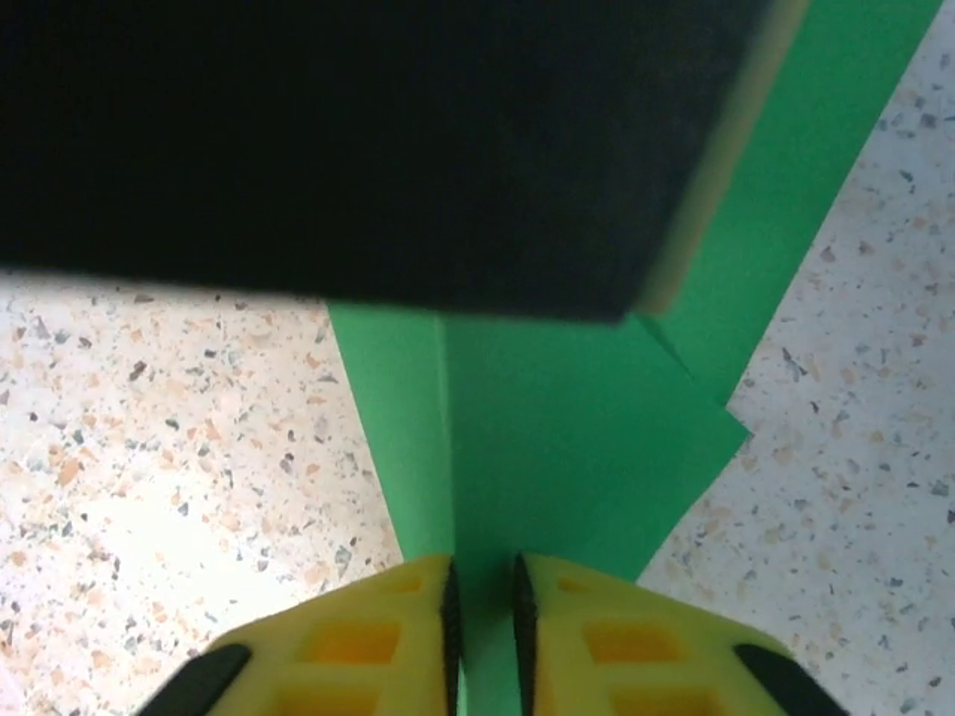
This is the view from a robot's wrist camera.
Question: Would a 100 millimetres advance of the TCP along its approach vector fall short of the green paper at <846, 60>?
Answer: No

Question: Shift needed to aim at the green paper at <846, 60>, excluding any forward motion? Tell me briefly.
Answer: 69 millimetres to the right and 75 millimetres up, roughly.

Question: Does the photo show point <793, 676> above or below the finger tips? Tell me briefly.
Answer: Point <793, 676> appears below the finger tips in the photo.

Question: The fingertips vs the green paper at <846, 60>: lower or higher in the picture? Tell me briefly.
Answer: The fingertips are lower in the picture.

